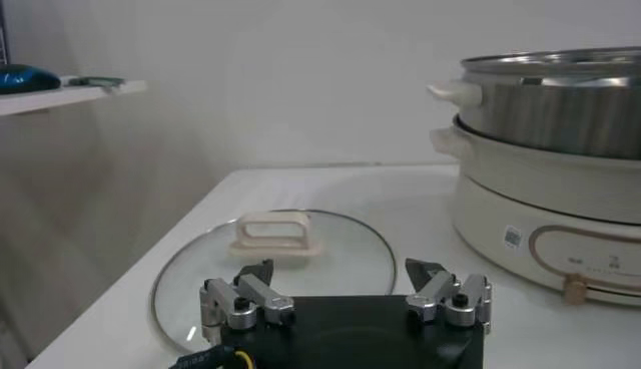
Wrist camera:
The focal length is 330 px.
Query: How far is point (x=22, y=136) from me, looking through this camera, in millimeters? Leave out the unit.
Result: 789
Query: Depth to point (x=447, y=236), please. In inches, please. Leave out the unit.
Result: 17.6
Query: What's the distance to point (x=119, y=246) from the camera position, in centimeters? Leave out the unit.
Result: 88.4
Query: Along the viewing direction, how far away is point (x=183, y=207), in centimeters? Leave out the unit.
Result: 81.6
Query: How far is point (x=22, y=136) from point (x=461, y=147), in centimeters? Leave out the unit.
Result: 98.2
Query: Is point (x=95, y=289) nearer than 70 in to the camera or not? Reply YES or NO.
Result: YES
